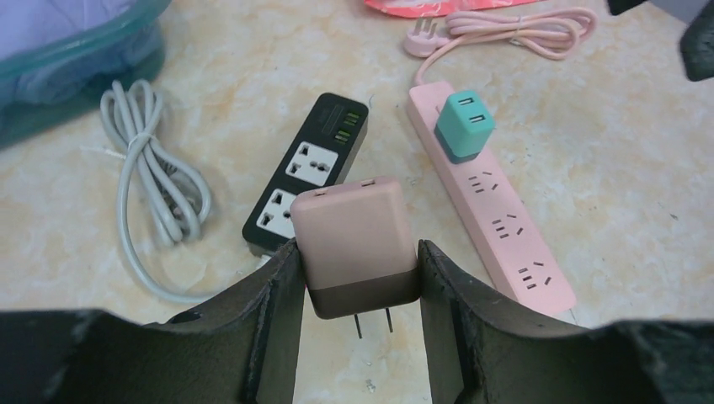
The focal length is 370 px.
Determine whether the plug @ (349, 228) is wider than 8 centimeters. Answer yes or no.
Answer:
No
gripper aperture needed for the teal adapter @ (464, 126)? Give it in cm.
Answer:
About 5 centimeters
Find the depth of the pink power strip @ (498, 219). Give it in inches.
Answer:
About 11 inches
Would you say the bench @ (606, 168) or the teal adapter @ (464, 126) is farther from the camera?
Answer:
The bench
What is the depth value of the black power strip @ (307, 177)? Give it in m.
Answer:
About 0.29 meters
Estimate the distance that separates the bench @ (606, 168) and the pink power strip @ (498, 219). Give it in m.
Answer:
About 0.15 meters
